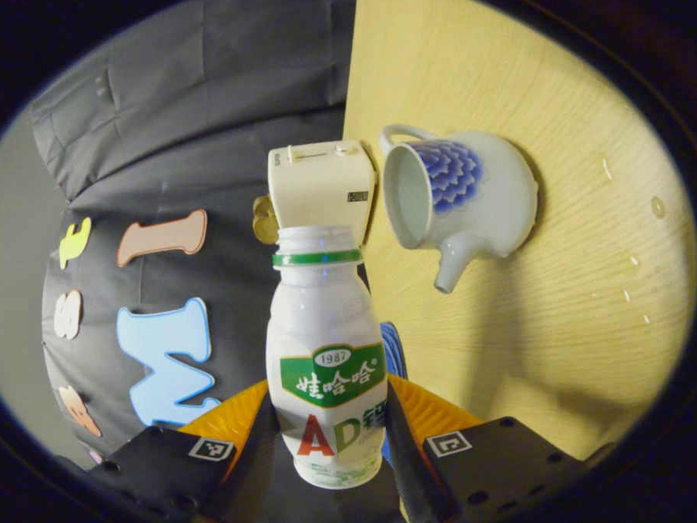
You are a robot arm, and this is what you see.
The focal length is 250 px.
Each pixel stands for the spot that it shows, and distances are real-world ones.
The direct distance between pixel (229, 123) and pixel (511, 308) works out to 93.4 centimetres.
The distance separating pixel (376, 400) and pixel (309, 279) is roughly 7.0 centimetres.
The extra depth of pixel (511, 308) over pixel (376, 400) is 4.7 centimetres.
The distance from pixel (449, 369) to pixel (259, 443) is 22.0 centimetres.
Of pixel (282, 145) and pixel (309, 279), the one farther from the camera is pixel (282, 145).
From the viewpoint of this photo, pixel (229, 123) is 65.6 centimetres away.
